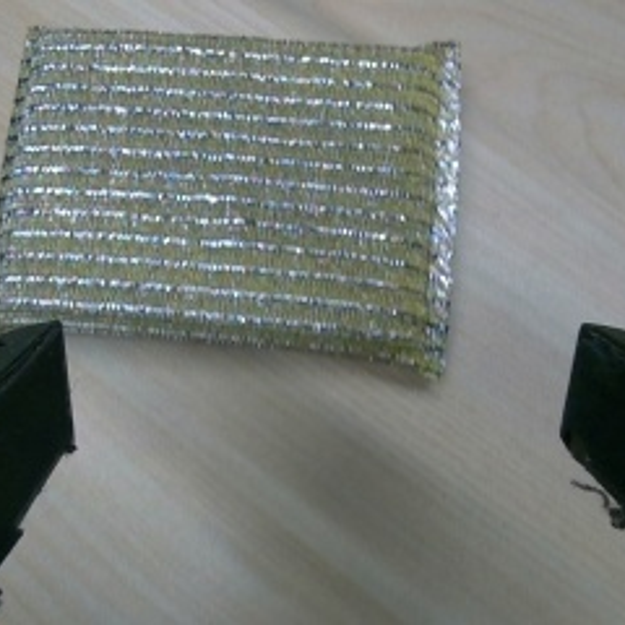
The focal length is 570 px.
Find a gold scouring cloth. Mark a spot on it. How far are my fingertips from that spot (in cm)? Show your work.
Where the fingertips would meet: at (312, 345), depth ≈ 11.2 cm
Gold scouring cloth: at (227, 199), depth ≈ 15.6 cm
Forward = object depth - fingertip depth = 15.6 - 11.2 = 4.4 cm
Right of the fingertips ≈ -2.0 cm
Down from the fingertips ≈ -3.7 cm
Straight-line distance = √(forward² + right² + down²) = √(4.4² + (-2.0)² + (-3.7)²) = 6.1 cm
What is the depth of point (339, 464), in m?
0.149
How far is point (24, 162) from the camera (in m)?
0.163
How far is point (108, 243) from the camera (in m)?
0.155
